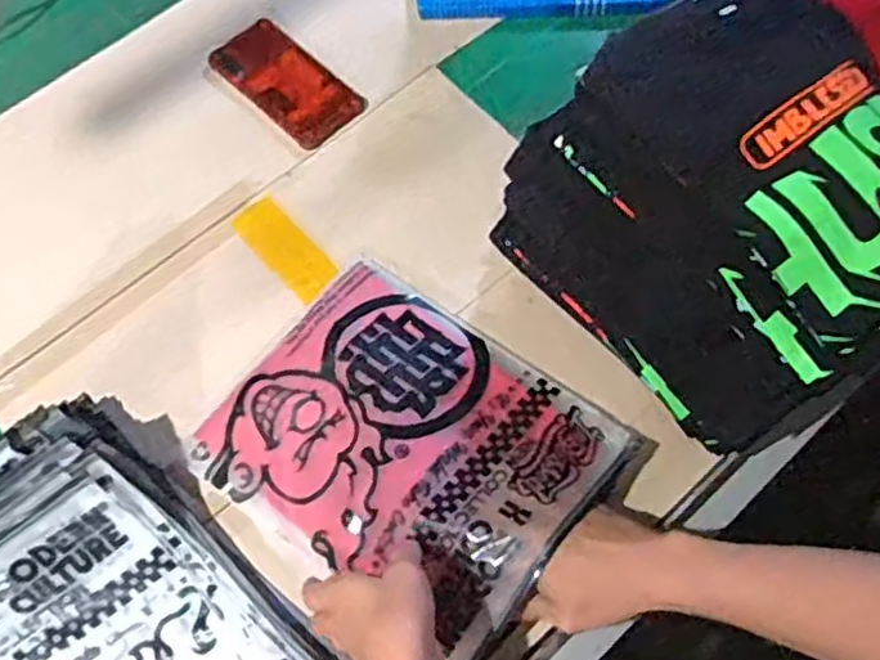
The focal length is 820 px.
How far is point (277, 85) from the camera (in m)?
0.825
